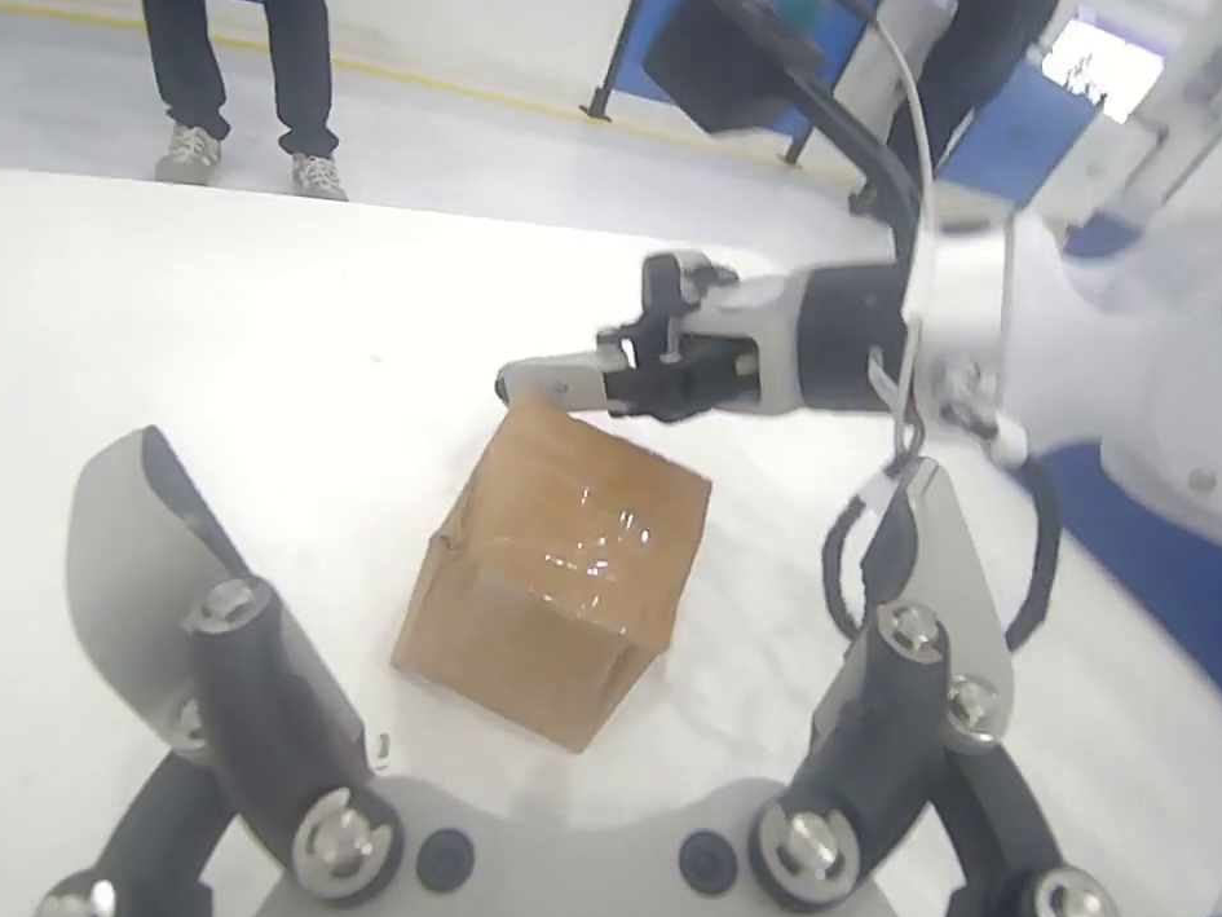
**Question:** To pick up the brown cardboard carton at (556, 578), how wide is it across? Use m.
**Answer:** 0.074 metres

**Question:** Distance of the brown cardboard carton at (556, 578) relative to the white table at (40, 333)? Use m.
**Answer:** 0.276 metres

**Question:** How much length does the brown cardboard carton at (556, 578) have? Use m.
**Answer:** 0.107 metres

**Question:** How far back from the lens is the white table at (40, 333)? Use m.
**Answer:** 0.275 metres

